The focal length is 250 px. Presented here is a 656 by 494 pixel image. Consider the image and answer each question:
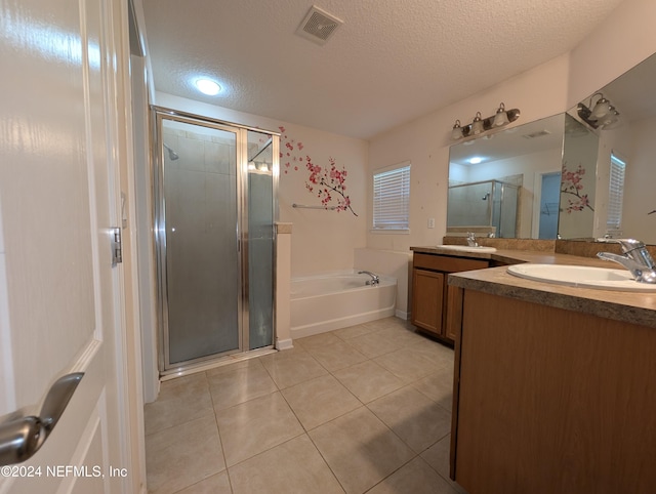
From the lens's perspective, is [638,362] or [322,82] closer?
[638,362]

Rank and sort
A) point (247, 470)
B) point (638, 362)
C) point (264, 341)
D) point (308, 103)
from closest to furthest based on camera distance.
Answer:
point (638, 362), point (247, 470), point (264, 341), point (308, 103)

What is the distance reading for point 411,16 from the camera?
5.11 feet

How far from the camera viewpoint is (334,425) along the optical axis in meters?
1.37

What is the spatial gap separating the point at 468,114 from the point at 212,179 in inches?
97.3

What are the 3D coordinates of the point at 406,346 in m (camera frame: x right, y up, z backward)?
(0.70, -0.90, -2.25)

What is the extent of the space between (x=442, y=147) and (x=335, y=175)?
136cm

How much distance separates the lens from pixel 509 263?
159cm

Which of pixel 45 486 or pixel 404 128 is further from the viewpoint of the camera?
pixel 404 128

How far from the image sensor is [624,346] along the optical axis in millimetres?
600

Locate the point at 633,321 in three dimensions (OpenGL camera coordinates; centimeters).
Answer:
(70, -17, -57)

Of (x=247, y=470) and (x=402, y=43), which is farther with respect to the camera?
(x=402, y=43)

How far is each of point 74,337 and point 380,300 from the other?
2.77m

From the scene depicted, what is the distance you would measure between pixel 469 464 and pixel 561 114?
2438mm

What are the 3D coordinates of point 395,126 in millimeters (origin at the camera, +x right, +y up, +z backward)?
(858, 1540, -3207)

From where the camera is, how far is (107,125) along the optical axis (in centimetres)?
62

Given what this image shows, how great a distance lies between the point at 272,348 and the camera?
2195 millimetres

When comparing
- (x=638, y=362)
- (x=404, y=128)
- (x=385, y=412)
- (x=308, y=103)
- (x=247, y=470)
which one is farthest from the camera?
(x=404, y=128)

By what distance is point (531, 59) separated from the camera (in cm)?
193

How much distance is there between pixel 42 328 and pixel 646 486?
47.7 inches

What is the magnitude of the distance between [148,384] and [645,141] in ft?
9.82

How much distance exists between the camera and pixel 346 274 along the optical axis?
11.6 ft

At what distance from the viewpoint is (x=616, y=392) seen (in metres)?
0.61
